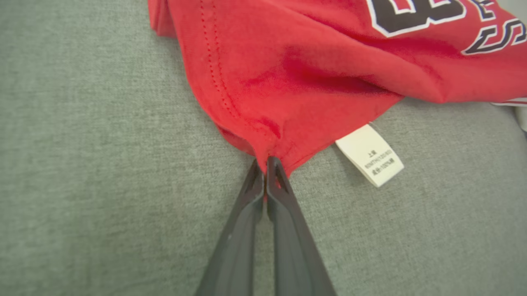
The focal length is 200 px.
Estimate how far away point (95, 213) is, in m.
0.073
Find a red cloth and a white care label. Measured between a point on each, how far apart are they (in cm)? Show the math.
Red cloth: at (301, 68), depth: about 10.9 cm
White care label: at (363, 145), depth: about 11.0 cm
Difference in the image plane: about 5.4 cm
Depth difference = 11.0 - 10.9 = 0.1 cm
Total distance = sqrt(difference in the image plane^2 + depth difference^2) = sqrt(5.4^2 + 0.1^2) = 5.4 cm
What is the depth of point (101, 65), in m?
0.091
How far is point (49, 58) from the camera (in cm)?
8.7
